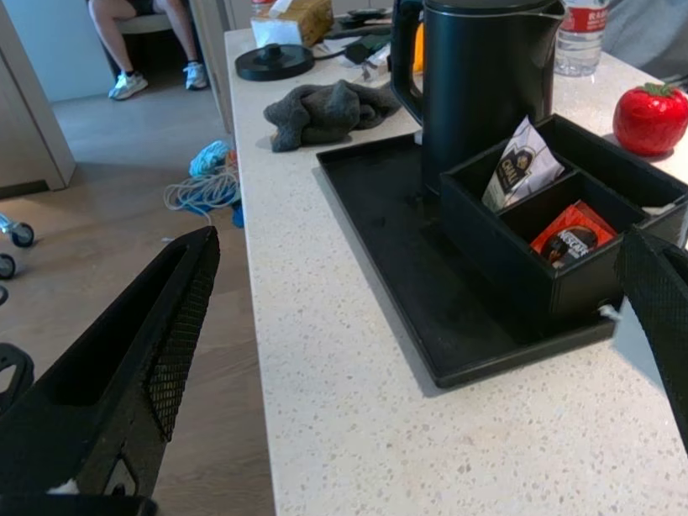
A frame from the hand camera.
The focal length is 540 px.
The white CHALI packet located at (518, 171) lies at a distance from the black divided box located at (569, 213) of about 5.8 cm.
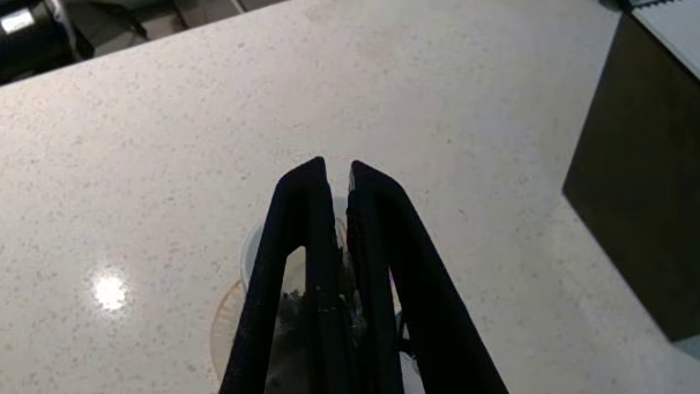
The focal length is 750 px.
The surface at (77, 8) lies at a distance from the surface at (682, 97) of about 157.5 cm.
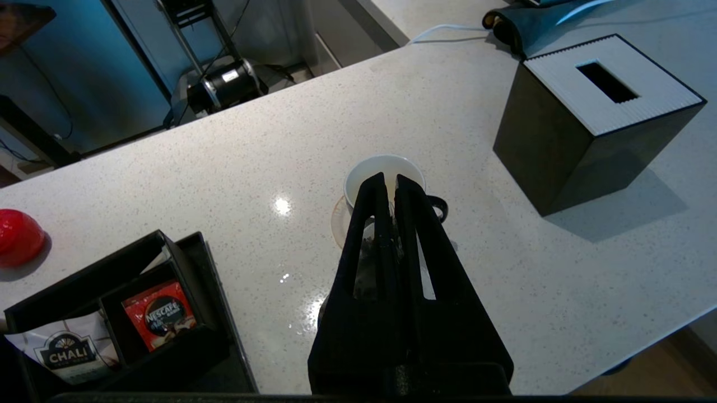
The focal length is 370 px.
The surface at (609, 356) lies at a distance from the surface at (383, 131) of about 40.9 cm.
